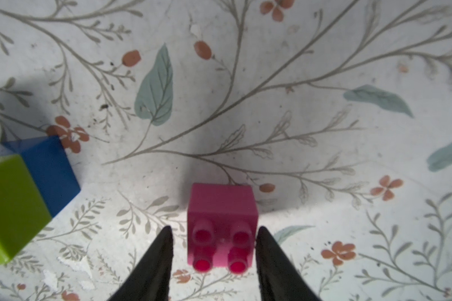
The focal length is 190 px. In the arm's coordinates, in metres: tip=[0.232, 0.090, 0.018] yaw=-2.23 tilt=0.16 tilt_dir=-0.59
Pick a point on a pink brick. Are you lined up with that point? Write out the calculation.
Pink brick: pixel (222, 211)
Going straight down, the gripper lands at: (218, 236)
Offset right in the picture: about 0.002 m
Offset up in the picture: about 0.019 m
Picture right, in the arm's axes = (cos(yaw), sin(yaw)) = (cos(-2.23), sin(-2.23)) = (-0.612, -0.790)
Picture up, in the arm's axes = (-sin(yaw), cos(yaw)) = (0.790, -0.612)
Move = offset right * picture right + offset up * picture up = 0.002 * (-0.612, -0.790) + 0.019 * (0.790, -0.612) = (0.014, -0.013) m
New position = tip + move = (0.232, 0.090) + (0.014, -0.013) = (0.246, 0.077) m
Length of the move = sqrt(0.014^2 + (-0.013)^2) = 0.019 m
Lined up (within 0.02 m)? 0.019 < 0.02, so yes
